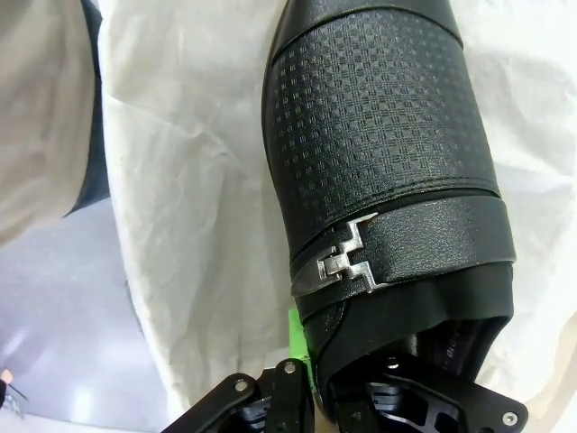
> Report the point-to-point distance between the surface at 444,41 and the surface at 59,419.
2563 mm
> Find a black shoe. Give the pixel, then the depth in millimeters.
379,135, 98 mm
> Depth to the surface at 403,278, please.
87 mm
